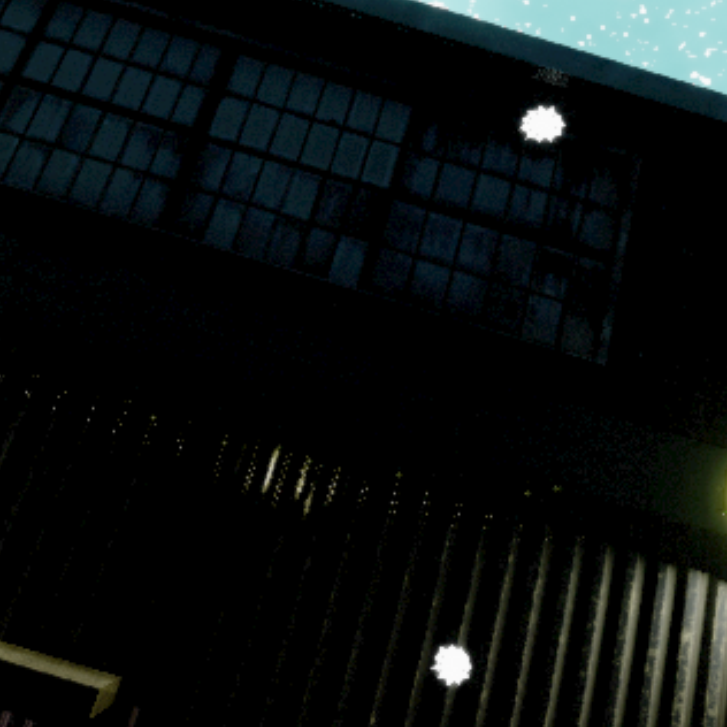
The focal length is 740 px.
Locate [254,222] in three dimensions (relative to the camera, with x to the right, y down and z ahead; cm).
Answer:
(-66, -85, 439)

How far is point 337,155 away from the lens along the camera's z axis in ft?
15.1

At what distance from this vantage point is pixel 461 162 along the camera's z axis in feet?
15.5

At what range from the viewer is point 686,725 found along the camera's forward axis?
3.68 meters

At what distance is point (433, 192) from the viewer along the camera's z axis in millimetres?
4618

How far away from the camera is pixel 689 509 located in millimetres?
4037

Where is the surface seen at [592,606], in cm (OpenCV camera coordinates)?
(116, 124, 380)

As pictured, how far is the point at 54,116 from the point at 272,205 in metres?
1.45

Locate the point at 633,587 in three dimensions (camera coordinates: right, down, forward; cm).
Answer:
(139, 116, 386)

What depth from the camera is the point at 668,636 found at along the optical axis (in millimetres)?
3810

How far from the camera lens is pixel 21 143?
14.3ft

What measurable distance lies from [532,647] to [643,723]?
637 mm

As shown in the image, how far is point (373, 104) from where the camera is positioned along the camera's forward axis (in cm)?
476

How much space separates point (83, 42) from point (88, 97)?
0.42 m

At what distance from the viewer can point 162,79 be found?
4619 mm

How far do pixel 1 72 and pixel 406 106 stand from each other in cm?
253
